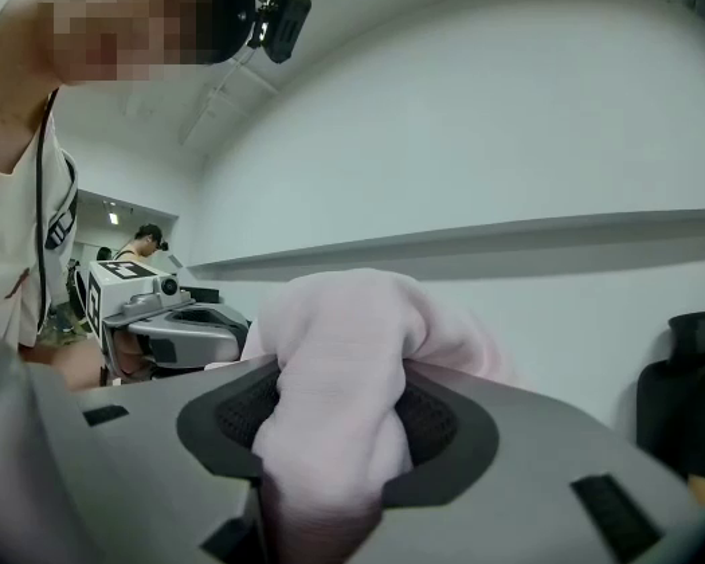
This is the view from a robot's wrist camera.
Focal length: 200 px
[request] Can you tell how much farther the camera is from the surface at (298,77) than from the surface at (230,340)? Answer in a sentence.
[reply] With the surface at (230,340) set to zero depth, the surface at (298,77) sits at 1071 mm.
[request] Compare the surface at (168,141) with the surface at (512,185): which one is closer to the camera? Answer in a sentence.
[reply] Looking at the surface at (168,141) and the surface at (512,185), the camera sits closer to the surface at (512,185).
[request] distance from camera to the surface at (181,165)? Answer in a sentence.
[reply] Along the camera's viewing axis, the surface at (181,165) is 1955 mm out.
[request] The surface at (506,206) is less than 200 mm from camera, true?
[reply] no
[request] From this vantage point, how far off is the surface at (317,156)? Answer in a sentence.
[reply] The surface at (317,156) appears at a camera distance of 961 mm.
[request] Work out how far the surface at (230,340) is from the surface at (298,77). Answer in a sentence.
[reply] As the crow flies, the surface at (230,340) to the surface at (298,77) is 2109 mm.
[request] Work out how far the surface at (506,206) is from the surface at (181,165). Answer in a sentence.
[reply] The 3D distance between the surface at (506,206) and the surface at (181,165) comes to 3407 mm.
